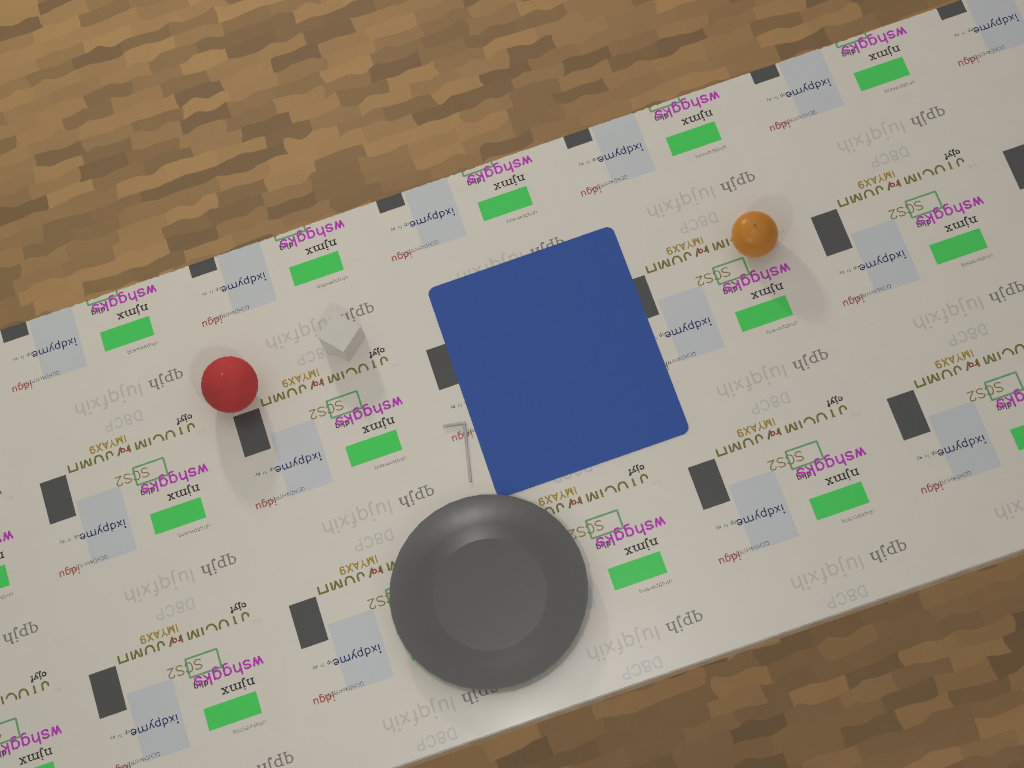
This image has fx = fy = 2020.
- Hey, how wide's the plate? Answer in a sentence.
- From the image, the width of the plate is estimated at 0.26 m.
